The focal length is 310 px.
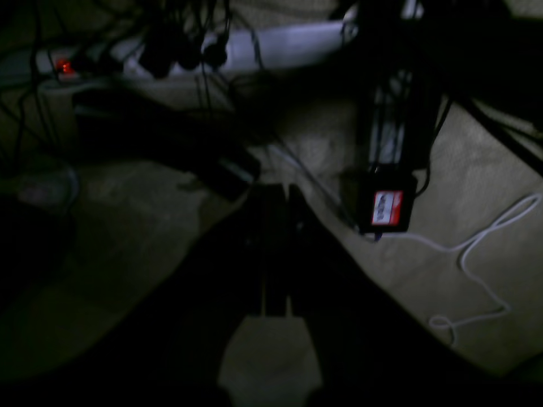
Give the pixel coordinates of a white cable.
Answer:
[464,259]

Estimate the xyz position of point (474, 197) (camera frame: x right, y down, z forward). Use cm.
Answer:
(46.9, -1.4, 70.5)

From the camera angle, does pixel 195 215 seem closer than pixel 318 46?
No

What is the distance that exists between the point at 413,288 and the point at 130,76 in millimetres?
858

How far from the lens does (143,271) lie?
0.812 m

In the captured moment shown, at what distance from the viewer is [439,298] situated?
2.894ft

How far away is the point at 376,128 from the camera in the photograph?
0.557 m

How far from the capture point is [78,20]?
478mm

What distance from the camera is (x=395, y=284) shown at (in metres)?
0.863

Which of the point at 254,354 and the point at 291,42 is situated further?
the point at 254,354

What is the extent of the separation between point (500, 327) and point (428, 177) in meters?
0.606

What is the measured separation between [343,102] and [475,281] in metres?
0.655

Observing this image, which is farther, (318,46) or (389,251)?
(389,251)

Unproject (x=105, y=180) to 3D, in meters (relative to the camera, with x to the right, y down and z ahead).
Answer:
(-0.360, -0.051, 0.667)

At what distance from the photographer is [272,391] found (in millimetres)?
1040

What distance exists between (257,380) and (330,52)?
99.4cm

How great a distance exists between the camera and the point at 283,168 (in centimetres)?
63.9

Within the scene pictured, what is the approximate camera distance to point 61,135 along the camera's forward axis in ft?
2.004
